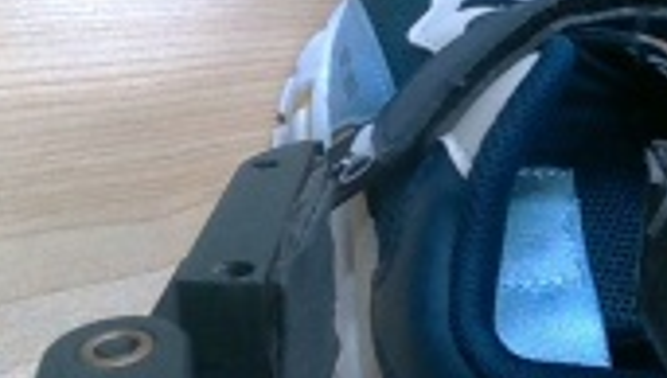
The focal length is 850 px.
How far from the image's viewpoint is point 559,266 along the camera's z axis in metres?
0.135

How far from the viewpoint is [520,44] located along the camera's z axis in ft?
0.426

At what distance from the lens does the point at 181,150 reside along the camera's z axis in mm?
218

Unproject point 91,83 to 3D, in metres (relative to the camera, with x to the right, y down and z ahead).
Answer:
(-0.060, -0.026, 0.223)

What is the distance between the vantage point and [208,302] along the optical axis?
79 millimetres

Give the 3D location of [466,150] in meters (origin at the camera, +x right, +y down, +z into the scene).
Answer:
(0.019, -0.005, 0.117)

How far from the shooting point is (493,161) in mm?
114

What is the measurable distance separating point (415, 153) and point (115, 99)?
121mm

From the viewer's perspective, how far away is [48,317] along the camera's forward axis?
184 mm

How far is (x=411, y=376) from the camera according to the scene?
0.378ft

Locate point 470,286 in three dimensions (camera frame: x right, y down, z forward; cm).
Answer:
(1.8, 1.3, 11.1)

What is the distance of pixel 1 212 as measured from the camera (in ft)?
0.640

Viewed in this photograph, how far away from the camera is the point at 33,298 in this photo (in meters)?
0.185
